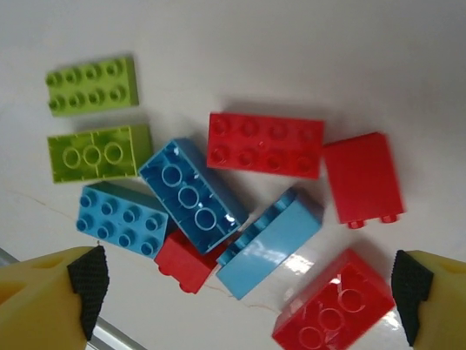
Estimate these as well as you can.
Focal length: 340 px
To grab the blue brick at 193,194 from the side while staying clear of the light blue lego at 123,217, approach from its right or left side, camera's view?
right
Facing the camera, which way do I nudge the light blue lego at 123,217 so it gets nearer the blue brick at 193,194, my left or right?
left
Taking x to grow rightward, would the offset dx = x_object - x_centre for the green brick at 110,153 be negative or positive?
negative
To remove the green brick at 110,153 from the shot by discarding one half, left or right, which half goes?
left
